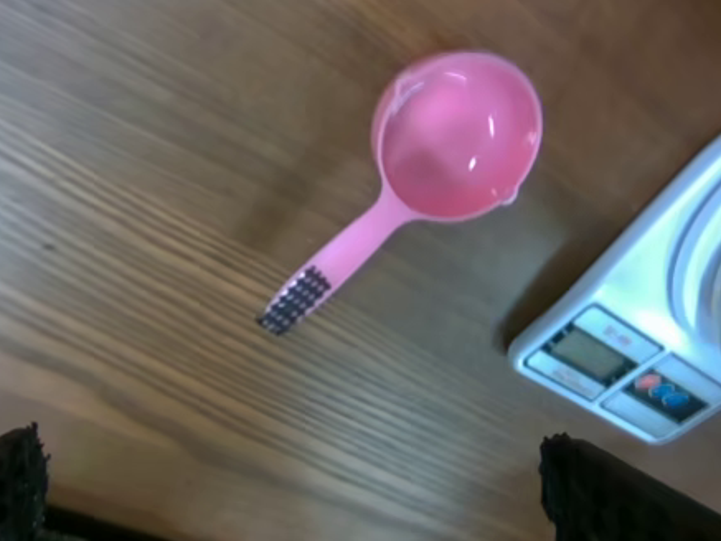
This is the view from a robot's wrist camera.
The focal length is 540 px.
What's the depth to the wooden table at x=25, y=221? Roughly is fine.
246 millimetres

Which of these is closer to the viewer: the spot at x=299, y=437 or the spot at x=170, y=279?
The spot at x=170, y=279

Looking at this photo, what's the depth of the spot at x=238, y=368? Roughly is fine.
311 millimetres

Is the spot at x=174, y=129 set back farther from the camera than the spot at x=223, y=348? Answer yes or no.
No

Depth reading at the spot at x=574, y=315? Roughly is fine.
312 millimetres

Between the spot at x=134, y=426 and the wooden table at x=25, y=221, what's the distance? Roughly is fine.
142 millimetres

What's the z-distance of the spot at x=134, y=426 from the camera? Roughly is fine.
317 millimetres

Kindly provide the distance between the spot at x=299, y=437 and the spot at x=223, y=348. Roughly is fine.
87 millimetres

